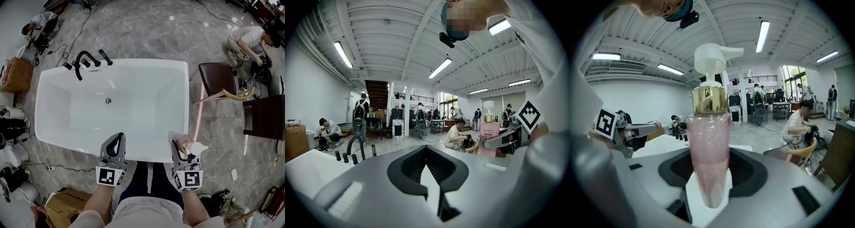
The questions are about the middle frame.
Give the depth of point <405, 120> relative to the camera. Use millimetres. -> 3150 mm
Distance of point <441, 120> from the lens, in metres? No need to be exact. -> 3.84 m
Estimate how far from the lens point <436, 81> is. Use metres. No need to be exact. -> 3.47 m
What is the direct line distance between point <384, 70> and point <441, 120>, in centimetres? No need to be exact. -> 383 cm
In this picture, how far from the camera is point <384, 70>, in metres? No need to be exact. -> 2.31 m
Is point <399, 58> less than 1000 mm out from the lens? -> no
